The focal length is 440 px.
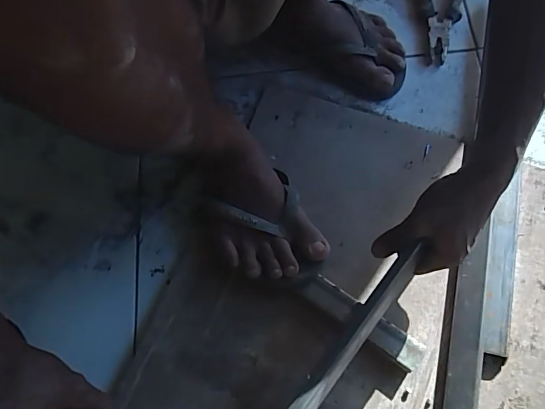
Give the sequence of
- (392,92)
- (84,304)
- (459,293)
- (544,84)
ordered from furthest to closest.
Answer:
(392,92), (84,304), (459,293), (544,84)

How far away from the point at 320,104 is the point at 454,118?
190 mm

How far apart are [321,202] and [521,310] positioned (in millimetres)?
275

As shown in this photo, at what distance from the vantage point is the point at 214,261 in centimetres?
54.1

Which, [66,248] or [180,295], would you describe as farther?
[66,248]

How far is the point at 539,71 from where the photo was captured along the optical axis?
36.4 cm

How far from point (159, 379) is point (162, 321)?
0.214 feet

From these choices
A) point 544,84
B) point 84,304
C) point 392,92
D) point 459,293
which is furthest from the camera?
point 392,92

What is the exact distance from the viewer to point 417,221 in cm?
41.0

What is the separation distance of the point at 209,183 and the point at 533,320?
16.79 inches

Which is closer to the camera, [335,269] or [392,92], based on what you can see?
[335,269]

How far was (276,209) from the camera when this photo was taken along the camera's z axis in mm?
513

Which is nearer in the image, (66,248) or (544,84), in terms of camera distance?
(544,84)

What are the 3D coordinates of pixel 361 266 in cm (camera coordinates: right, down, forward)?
(11.1, 7.7, 53.1)

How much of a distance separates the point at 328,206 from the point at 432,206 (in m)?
0.177

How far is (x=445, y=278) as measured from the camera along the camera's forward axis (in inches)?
20.31

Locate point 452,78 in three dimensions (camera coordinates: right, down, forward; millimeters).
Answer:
(263, -182, 627)

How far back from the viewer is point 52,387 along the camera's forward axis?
353mm

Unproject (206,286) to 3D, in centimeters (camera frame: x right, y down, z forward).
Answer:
(-7.9, 10.1, 53.5)

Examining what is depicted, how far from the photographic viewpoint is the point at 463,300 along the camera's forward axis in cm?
48.9

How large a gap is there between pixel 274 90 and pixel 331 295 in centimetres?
31.0

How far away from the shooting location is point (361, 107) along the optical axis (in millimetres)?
623

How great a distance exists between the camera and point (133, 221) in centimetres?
60.4
